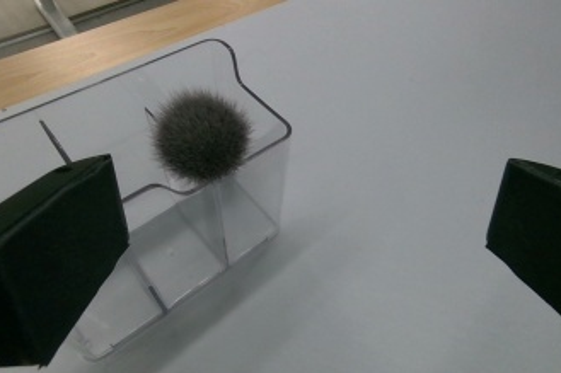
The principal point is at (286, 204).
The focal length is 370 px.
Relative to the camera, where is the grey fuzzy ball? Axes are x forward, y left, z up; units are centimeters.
10.1, 2.3, 1.9
